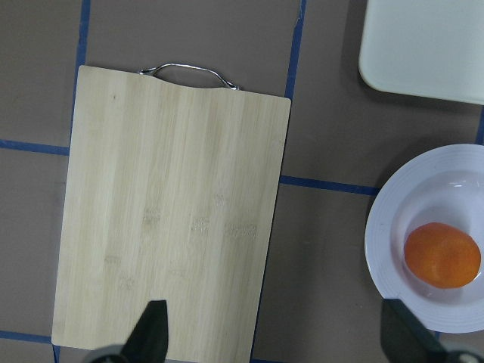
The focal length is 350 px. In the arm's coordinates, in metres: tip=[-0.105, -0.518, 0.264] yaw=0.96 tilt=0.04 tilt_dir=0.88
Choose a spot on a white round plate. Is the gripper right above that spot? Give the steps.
White round plate: pixel (437, 187)
Spot straight below the gripper: (246, 207)
Offset right in the picture ≈ 0.226 m
Offset up in the picture ≈ 0.021 m
Picture right, in the arm's axes = (cos(yaw), sin(yaw)) = (cos(0.96), sin(0.96)) = (0.574, 0.819)
Picture up, in the arm's axes = (-sin(yaw), cos(yaw)) = (-0.819, 0.574)
Move = offset right * picture right + offset up * picture up = 0.226 * (0.574, 0.819) + 0.021 * (-0.819, 0.574) = (0.113, 0.197) m
New position = tip + move = (-0.105, -0.518) + (0.113, 0.197) = (0.008, -0.321) m
Distance to move = sqrt(0.113^2 + 0.197^2) = 0.227 m
Lined up (within 0.02 m)? 0.227 >= 0.02, so no
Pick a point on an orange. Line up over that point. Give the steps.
Orange: pixel (442, 255)
Spot straight below the gripper: (246, 207)
Offset right in the picture ≈ 0.213 m
Offset up in the picture ≈ -0.050 m
Picture right, in the arm's axes = (cos(yaw), sin(yaw)) = (cos(0.96), sin(0.96)) = (0.574, 0.819)
Picture up, in the arm's axes = (-sin(yaw), cos(yaw)) = (-0.819, 0.574)
Move = offset right * picture right + offset up * picture up = 0.213 * (0.574, 0.819) + (-0.050) * (-0.819, 0.574) = (0.163, 0.146) m
New position = tip + move = (-0.105, -0.518) + (0.163, 0.146) = (0.058, -0.372) m
Distance to move = sqrt(0.163^2 + 0.146^2) = 0.219 m
Already lined up (within 0.02 m)? 0.219 >= 0.02, so no
